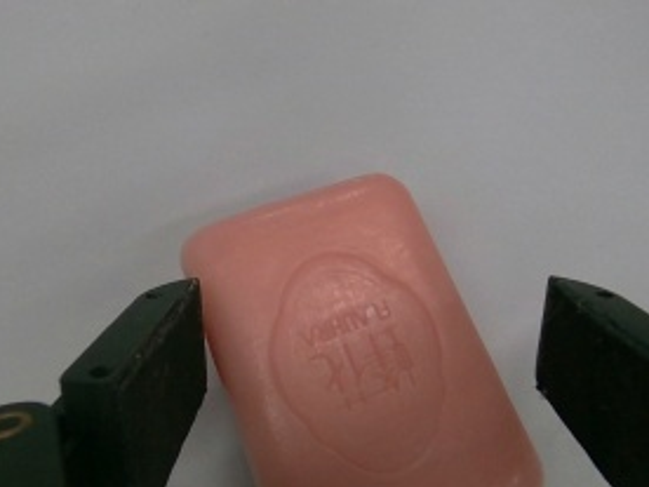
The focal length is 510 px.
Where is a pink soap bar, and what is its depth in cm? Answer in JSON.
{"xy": [393, 459], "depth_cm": 9.6}
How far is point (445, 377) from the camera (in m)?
0.102
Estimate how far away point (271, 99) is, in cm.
15.0
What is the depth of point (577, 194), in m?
0.149
